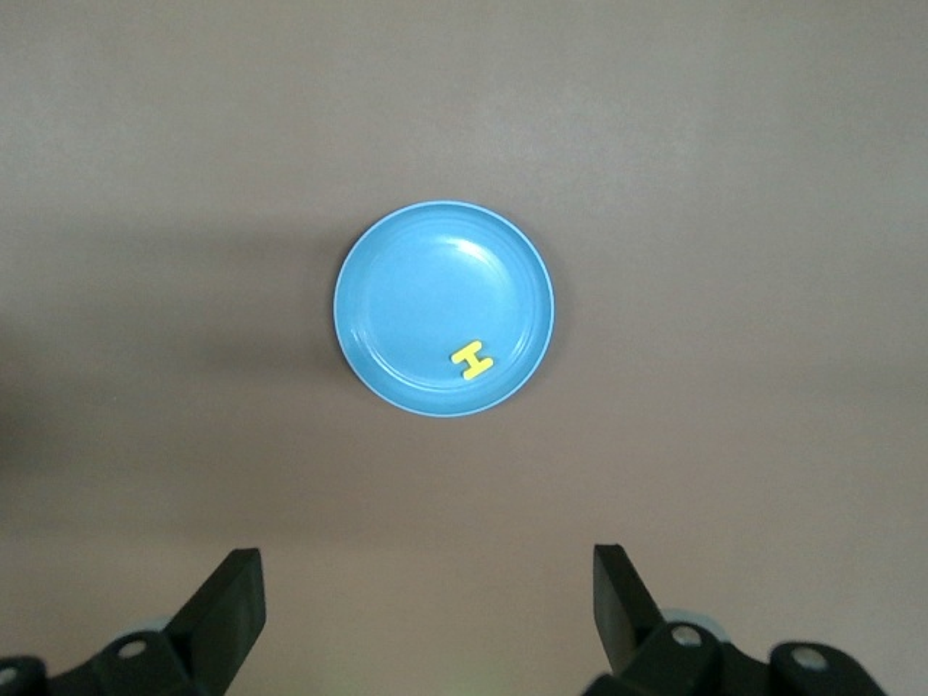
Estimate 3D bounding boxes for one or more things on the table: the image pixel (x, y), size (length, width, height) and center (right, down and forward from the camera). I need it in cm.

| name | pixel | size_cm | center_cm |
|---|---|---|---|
| blue plate | [441, 308] | [19.3, 19.1, 2.0] | [-1.8, -3.4, 51.9] |

